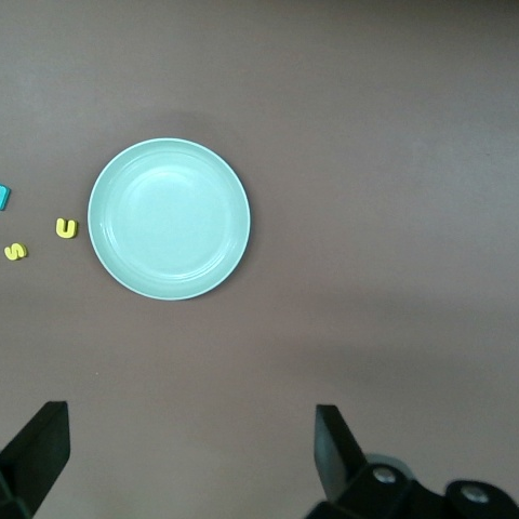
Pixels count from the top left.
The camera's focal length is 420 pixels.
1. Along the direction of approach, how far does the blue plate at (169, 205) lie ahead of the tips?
37.8 centimeters
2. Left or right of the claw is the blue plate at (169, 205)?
Left
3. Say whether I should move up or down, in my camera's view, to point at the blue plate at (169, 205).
Up
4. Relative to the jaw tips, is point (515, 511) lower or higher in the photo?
Lower
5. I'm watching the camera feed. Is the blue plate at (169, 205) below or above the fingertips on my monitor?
Above
